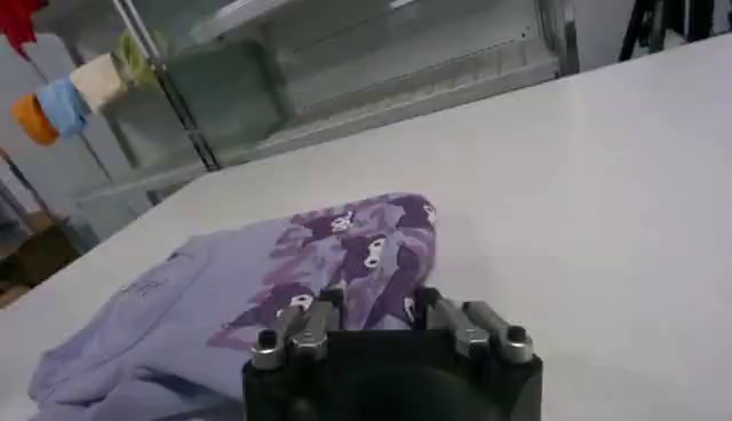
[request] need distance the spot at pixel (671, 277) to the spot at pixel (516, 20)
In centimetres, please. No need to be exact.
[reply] Estimated: 114 centimetres.
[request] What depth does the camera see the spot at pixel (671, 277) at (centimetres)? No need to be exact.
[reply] About 18 centimetres from the camera.
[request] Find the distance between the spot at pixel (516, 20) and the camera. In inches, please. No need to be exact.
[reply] Maybe 43 inches.
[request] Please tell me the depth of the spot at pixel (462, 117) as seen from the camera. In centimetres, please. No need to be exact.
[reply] Depth: 51 centimetres.
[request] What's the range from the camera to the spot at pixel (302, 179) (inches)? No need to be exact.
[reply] The spot at pixel (302, 179) sits about 21 inches away.
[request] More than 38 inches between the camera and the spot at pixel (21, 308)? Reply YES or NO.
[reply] NO
